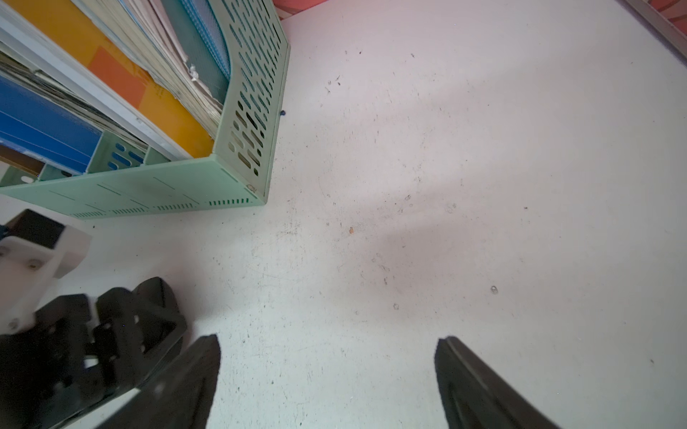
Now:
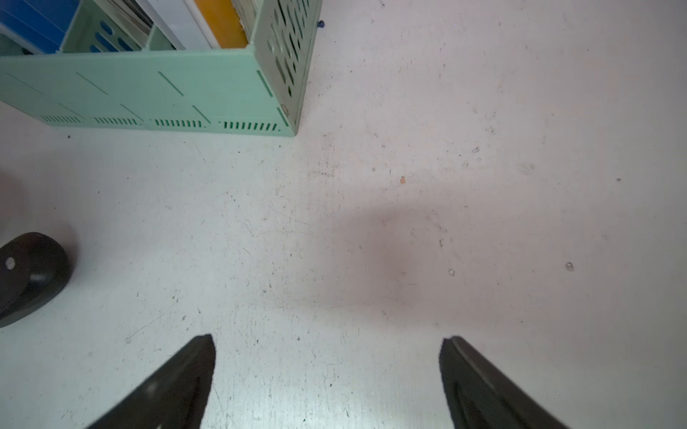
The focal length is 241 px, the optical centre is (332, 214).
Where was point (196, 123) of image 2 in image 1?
[188, 205]
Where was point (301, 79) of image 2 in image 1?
[267, 159]
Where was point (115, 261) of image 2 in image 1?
hidden
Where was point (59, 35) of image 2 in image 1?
[87, 159]
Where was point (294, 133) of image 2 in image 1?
[264, 202]
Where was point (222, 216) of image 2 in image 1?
[209, 279]
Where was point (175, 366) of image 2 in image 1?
on the gripper
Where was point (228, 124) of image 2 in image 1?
[212, 203]
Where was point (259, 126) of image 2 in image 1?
[235, 201]
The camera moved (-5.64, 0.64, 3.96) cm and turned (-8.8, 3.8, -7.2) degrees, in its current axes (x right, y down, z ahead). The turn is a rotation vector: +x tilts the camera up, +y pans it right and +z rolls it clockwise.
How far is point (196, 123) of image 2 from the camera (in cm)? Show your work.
In image 1: (188, 205)
Lens distortion: small
Without the rotation = (188, 205) rotated by (8.8, -3.8, 7.2) degrees = (166, 146)
Parallax in x = 166 - 196 = -30 px
Pixels from centre = 166 - 332 = -166 px
Depth = (focal length * move right - pixels from centre * move ahead) / parallax = (241 * (-5.64) - (-166) * 3.96) / (-30) = (-1359.24 - (-657.36)) / (-30) = -701.88 / (-30) = 23.4 cm
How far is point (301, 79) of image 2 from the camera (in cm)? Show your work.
In image 1: (267, 159)
Lens distortion: small, but non-square pixels can throw off triangulation
Estimated depth ≈ 23.5 cm
